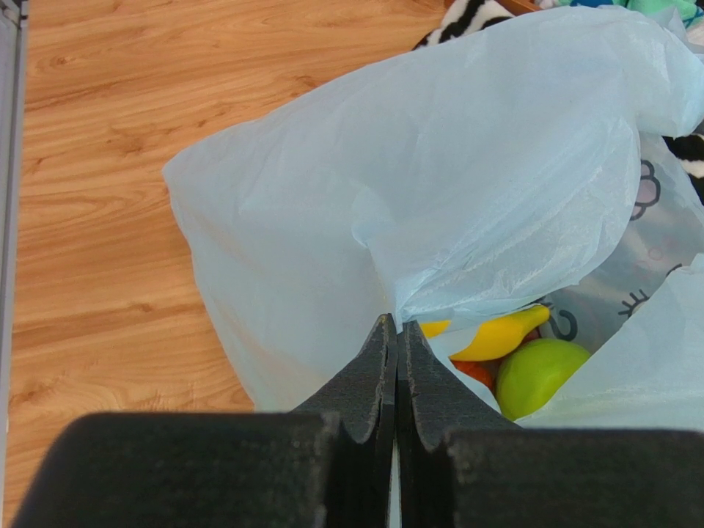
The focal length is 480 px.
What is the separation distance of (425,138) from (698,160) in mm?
339

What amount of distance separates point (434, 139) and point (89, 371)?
14.26 inches

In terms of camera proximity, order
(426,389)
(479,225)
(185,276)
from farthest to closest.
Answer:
(185,276), (479,225), (426,389)

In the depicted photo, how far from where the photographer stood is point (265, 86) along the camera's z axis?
1.633 feet

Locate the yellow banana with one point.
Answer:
(497, 336)

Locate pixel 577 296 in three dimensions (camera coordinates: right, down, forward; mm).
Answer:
(166, 24, 334)

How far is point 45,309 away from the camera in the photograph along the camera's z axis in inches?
17.25

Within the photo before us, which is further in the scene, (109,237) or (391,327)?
(109,237)

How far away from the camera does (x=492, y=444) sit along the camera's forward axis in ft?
0.11

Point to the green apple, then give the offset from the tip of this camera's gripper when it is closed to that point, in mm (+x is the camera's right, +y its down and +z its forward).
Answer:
(536, 374), offset (106, 52, 151)

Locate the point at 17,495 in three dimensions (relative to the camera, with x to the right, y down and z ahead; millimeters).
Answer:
(-255, 177, 388)

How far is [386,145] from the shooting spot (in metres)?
0.20

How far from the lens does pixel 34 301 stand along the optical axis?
0.44m

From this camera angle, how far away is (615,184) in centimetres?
17.4

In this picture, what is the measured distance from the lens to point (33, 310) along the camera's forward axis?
1.442ft

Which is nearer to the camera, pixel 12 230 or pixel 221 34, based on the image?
pixel 12 230

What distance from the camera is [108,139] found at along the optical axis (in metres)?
0.49

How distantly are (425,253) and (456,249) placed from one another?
0.01m

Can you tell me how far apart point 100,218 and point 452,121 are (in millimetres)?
386
